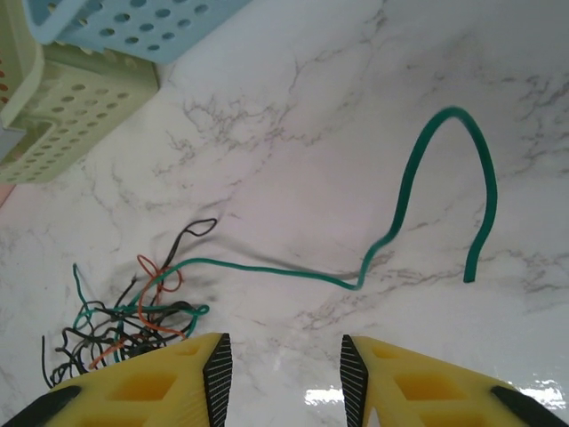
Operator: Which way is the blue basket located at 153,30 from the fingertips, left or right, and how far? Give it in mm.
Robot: 78 mm left.
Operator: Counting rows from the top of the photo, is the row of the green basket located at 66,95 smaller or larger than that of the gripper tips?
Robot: The row number is smaller for the green basket located at 66,95.
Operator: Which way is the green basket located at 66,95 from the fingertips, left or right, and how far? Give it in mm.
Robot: 137 mm left.
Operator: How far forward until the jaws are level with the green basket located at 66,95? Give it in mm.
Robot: 158 mm from the fingertips.
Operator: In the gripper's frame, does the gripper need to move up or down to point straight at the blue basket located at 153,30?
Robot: It's up in the gripper's frame.
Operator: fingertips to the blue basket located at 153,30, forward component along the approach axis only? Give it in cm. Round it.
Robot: Around 16 cm to go.
